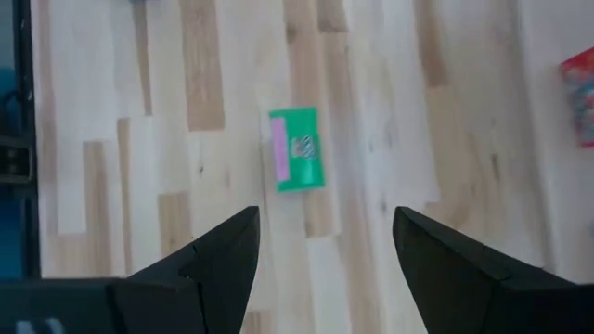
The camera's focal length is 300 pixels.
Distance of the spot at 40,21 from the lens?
37.7 centimeters, roughly.
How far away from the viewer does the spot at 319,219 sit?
The depth is 37.5 centimeters.
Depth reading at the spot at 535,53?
The camera is 24.4 centimeters from the spot at 535,53.
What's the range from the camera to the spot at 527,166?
It's 39.1 centimeters away.
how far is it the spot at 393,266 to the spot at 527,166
Approximately 22.3 centimeters.
